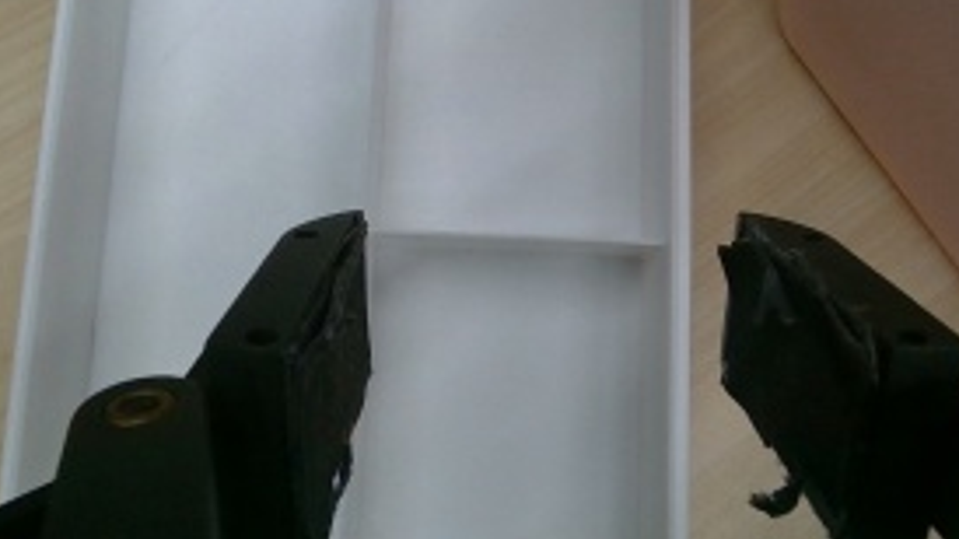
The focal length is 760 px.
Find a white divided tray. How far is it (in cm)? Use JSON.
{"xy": [92, 26], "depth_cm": 20.6}
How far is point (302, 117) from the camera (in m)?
0.212
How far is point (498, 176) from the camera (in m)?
0.210
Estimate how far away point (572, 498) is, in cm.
19.8
